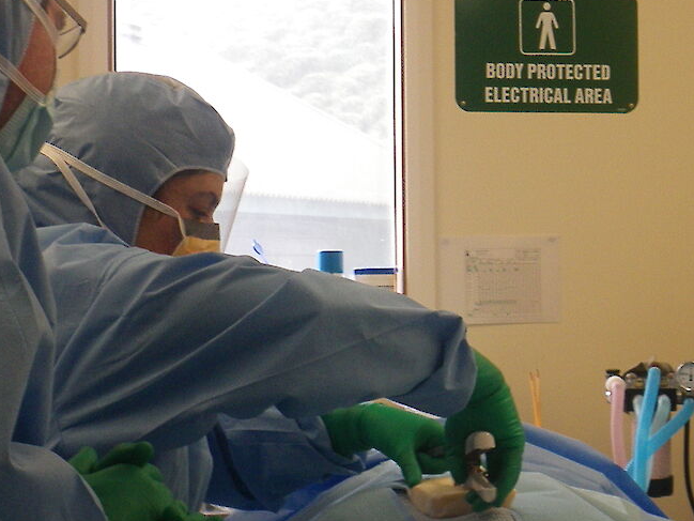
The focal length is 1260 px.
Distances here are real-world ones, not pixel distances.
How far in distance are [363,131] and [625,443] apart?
1.20 metres

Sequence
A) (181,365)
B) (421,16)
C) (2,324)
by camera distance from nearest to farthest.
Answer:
(2,324) < (181,365) < (421,16)

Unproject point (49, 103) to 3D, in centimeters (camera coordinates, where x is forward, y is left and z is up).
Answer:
(125, 28, 15)

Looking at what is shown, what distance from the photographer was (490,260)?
3.63 meters

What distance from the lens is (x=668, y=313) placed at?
12.0 feet

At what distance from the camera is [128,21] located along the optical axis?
3754 millimetres

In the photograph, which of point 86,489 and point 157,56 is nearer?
point 86,489

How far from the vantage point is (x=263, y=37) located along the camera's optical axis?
3795 mm

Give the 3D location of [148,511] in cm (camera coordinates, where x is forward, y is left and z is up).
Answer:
(109, 17, -21)

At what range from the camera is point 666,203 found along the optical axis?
12.0ft

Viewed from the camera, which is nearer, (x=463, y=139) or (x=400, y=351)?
(x=400, y=351)

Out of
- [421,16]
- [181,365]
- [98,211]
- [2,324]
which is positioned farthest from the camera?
[421,16]

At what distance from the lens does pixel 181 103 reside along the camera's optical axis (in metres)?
1.65

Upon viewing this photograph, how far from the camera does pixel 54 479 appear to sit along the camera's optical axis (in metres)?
0.92

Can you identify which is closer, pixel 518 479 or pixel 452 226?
pixel 518 479

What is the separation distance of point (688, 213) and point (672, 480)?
101 cm

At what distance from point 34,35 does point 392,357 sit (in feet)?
1.45

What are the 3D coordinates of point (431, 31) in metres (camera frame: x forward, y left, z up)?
(3.63, -0.25, 0.65)

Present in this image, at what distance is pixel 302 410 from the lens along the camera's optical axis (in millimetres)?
1220

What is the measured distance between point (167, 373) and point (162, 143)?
514 mm

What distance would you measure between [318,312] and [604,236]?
260 centimetres

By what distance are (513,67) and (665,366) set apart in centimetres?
97

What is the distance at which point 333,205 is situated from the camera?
377 cm
